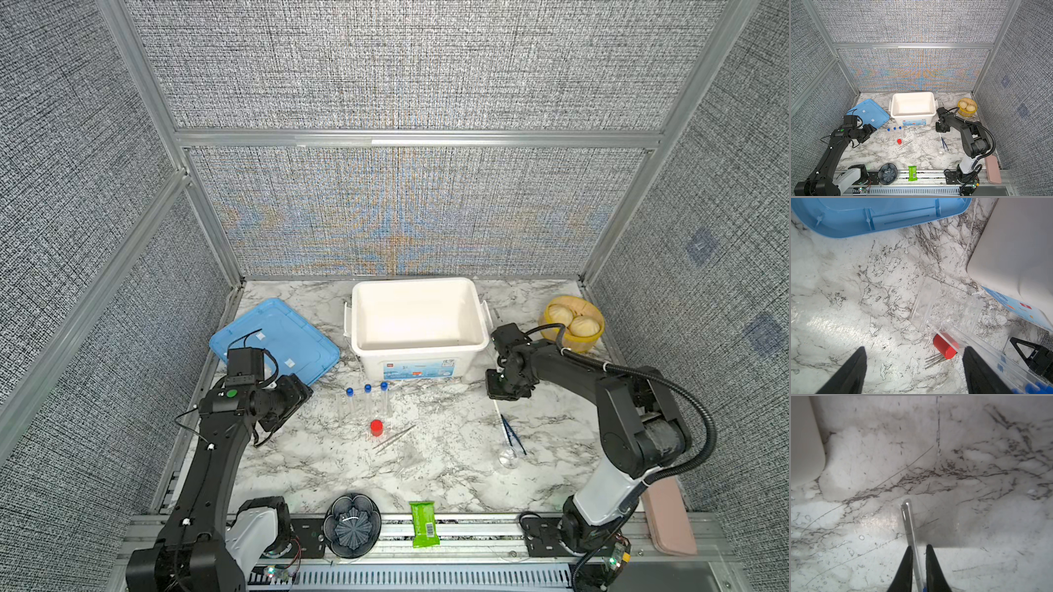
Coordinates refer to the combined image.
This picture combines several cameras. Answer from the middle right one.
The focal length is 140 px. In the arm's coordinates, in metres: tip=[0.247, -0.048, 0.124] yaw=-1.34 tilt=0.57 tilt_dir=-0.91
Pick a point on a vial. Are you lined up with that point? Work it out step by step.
Vial: at (945, 347)
Going straight down, the gripper lands at: (869, 296)
Error right in the picture: about 0.119 m
Error up in the picture: about -0.104 m
Picture right, in the arm's axes = (cos(yaw), sin(yaw)) = (cos(-1.34), sin(-1.34)) = (0.229, -0.973)
Picture up, in the arm's axes = (-sin(yaw), cos(yaw)) = (0.973, 0.229)
Move = error right * picture right + error up * picture up = 0.119 * (0.229, -0.973) + (-0.104) * (0.973, 0.229) = (-0.074, -0.140) m
Goal = tip + move = (0.247, -0.048) + (-0.074, -0.140) = (0.173, -0.188) m
Distance to move = sqrt((-0.074)^2 + (-0.140)^2) = 0.158 m
Lined up (within 0.02 m)? 0.158 >= 0.02, so no
